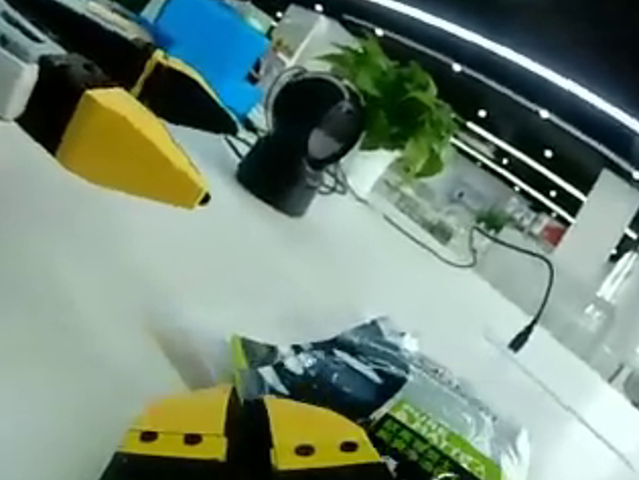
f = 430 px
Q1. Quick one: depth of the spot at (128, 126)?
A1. about 116 millimetres

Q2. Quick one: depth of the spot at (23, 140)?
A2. about 195 millimetres

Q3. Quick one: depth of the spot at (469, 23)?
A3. about 3871 millimetres

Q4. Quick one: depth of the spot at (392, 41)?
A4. about 5007 millimetres

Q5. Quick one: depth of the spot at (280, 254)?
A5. about 305 millimetres

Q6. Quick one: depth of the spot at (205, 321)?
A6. about 177 millimetres

